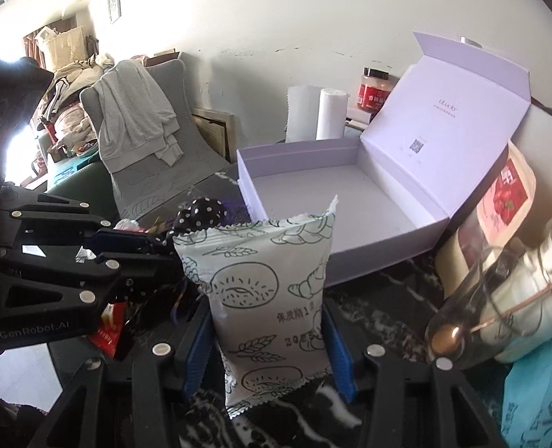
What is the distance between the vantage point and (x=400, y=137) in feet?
1.101

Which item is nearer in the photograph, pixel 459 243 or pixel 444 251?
pixel 459 243

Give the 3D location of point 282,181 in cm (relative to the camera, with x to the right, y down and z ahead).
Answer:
(1.0, -6.9, 39.1)

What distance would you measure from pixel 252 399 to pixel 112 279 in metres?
0.092

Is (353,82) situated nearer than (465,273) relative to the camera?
No

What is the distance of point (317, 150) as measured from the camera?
0.399 metres

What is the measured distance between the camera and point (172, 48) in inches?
36.25

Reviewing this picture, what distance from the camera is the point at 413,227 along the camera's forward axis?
0.317m

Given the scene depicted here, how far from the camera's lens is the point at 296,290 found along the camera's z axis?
97 mm

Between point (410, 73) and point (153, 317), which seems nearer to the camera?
point (153, 317)

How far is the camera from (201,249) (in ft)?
0.348

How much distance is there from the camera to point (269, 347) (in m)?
0.093

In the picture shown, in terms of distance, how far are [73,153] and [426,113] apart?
2151mm

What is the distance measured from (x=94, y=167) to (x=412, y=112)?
1065 millimetres

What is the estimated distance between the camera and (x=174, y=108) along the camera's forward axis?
2.851ft

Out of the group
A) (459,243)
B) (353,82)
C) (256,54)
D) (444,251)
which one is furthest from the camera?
(256,54)

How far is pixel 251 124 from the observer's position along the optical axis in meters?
0.885

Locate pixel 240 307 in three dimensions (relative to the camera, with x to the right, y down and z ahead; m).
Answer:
(-0.014, 0.034, 0.094)

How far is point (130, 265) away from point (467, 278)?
0.255 metres

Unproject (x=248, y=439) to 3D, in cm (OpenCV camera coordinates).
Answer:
(-2.1, 17.6, 14.1)

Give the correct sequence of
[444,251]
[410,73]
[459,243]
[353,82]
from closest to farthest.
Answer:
1. [459,243]
2. [444,251]
3. [410,73]
4. [353,82]

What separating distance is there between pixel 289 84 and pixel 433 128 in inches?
20.60

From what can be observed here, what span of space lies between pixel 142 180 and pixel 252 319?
2.926ft
